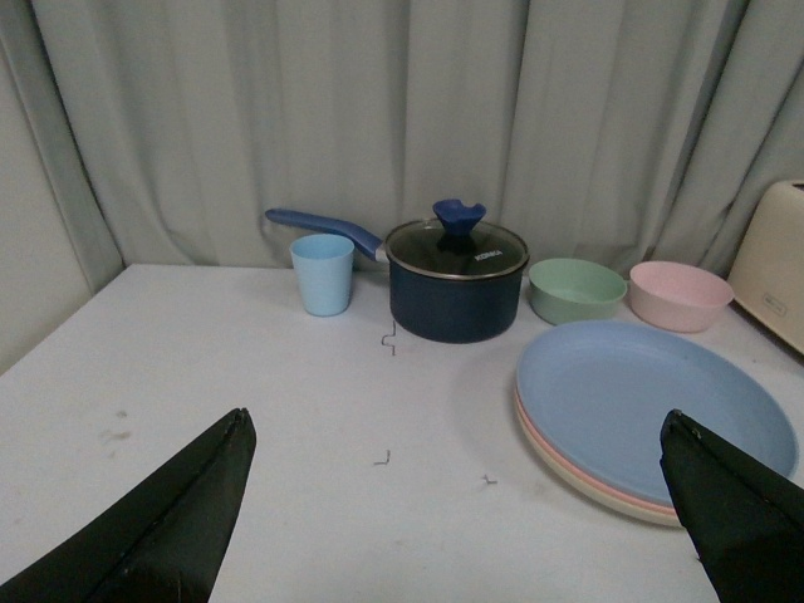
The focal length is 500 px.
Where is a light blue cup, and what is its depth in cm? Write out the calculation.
Pixel: (333, 275)
Endpoints: (322, 234), (322, 315)
Size in the image = 315 - 234 = 81 px
True size: about 10.5 cm
Distance from the camera = focal length * true size / size in the image = 500 * 10.5 / 81 = 64.8 cm
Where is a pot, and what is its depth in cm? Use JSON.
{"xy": [456, 310], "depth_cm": 55.1}
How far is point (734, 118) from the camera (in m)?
0.573
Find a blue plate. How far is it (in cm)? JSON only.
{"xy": [598, 382], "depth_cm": 49.8}
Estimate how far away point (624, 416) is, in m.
0.462
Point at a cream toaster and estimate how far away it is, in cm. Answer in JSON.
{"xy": [766, 279], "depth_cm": 60.5}
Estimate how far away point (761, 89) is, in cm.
55.4
